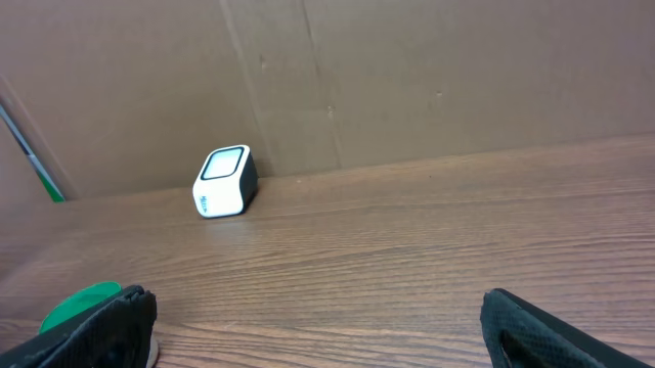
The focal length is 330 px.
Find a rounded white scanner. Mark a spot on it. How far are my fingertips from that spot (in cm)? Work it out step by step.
Where the fingertips would meet: at (323, 304), depth ≈ 9.5 cm
Rounded white scanner: at (226, 182), depth ≈ 56.5 cm
Forward = object depth − fingertip depth = 56.5 − 9.5 = 47.0 cm
Right of the fingertips ≈ -16.6 cm
Down from the fingertips ≈ -3.5 cm
Straight-line distance = √(forward² + right² + down²) = √(47.0² + (-16.6)² + (-3.5)²) = 50.0 cm
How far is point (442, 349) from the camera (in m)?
0.27
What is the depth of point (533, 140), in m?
0.55
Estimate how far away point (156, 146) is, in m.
0.76
